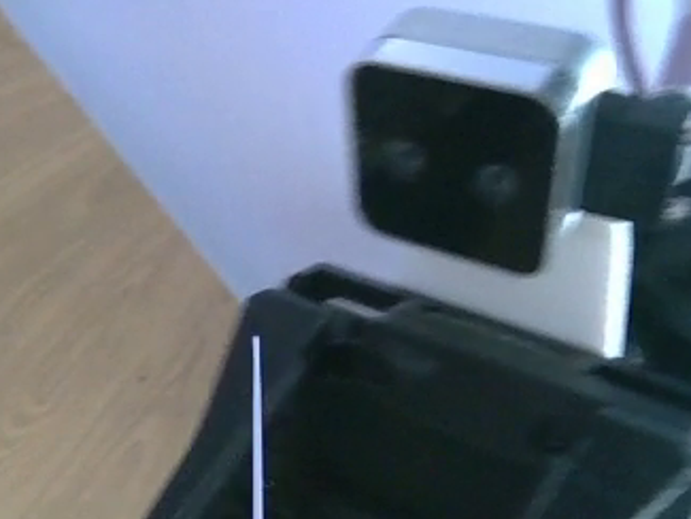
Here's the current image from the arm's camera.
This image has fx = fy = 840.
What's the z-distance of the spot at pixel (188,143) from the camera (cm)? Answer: Roughly 73 cm.
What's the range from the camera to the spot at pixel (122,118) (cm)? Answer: Roughly 73 cm.
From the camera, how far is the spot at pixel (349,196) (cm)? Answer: Roughly 73 cm.
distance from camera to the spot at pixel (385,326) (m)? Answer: Roughly 0.18 m.
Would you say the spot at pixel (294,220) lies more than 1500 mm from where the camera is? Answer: No.
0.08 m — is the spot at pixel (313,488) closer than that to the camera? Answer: No.
